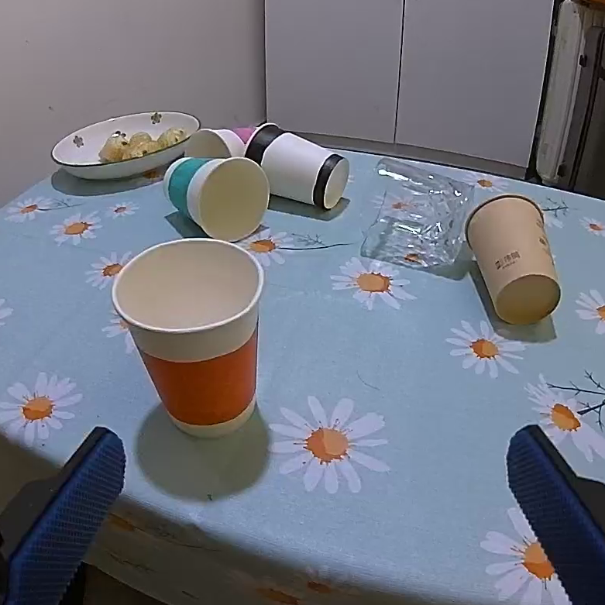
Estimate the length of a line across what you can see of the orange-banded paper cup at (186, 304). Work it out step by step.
Actual size ≈ 10.2 cm
Opposite edges: (178, 425), (191, 238)
Size in pixels = √((191 − 178)² + (425 − 238)²) = 187 px
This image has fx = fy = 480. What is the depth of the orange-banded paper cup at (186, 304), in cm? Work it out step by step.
Depth = focal length × actual size ÷ size in pixels = 480 × 10.2 ÷ 187 = 26.2 cm
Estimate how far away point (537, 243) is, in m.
0.318
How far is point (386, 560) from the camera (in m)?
0.199
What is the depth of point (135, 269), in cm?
23.3
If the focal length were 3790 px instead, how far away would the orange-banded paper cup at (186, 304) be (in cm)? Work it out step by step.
Depth = focal length × actual size ÷ size in pixels = 3790 × 10.2 ÷ 187 = 206.7 cm
